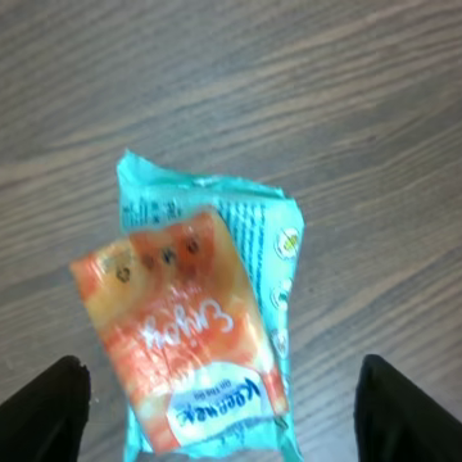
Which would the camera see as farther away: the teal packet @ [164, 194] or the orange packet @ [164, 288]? The farther one is the teal packet.
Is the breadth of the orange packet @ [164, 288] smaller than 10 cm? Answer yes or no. yes
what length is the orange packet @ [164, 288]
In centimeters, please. It comes to about 7.5 cm.
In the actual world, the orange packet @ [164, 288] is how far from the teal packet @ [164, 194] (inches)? ~1.6 in
